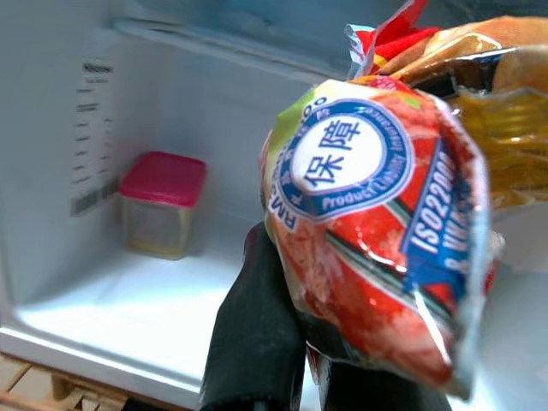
Q1. Which is farther from the spot the photo was taken from, pixel (126, 198) or pixel (360, 99)?
Options: pixel (360, 99) | pixel (126, 198)
A1. pixel (126, 198)

Q2. What's the camera depth reading for pixel (93, 283)?
Options: 1.265 m | 0.587 m | 0.273 m | 2.726 m
A2. 0.273 m

Q3. How far away from the viewer does pixel (414, 64) sit?
Options: 0.037 m | 0.064 m | 0.110 m
A3. 0.064 m

